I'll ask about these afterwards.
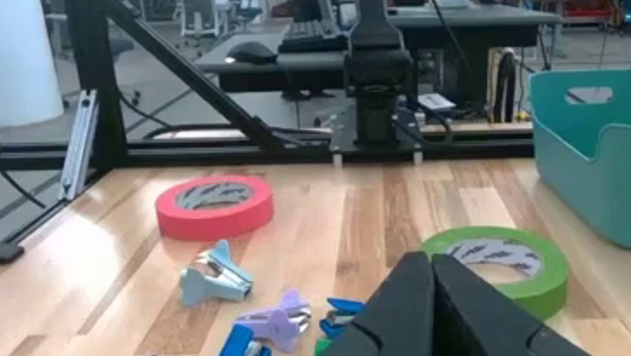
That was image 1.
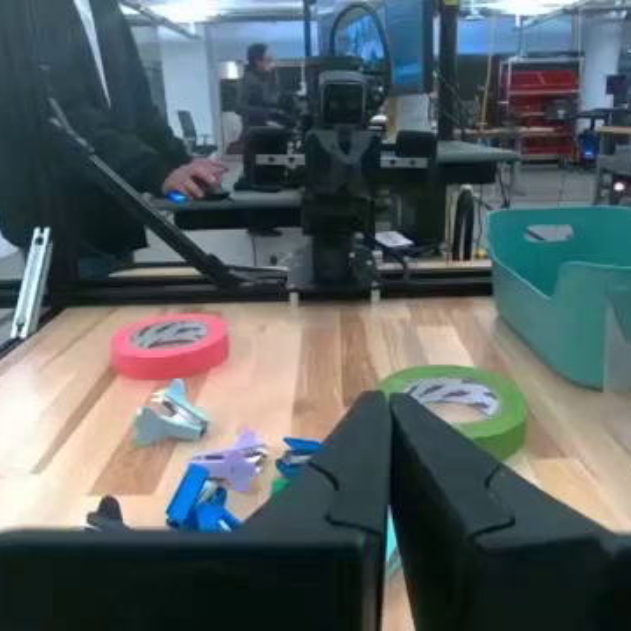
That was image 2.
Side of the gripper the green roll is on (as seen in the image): right
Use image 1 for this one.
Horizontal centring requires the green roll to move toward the left.
